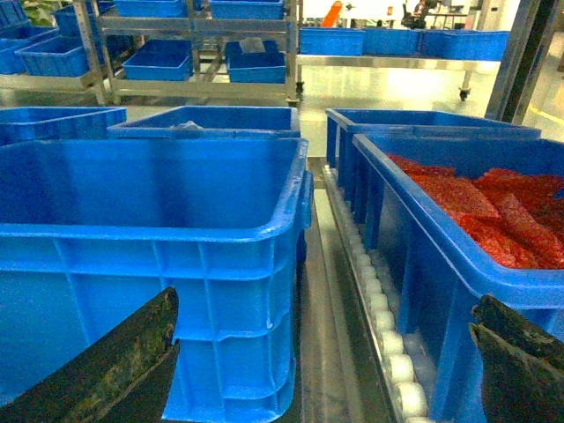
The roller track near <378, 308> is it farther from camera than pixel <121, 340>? yes
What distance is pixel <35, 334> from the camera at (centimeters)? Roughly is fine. 25 cm
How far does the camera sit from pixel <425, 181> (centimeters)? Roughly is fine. 57 cm
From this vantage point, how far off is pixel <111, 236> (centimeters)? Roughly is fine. 21 cm
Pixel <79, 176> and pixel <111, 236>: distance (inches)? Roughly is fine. 17 in
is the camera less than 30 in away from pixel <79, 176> yes
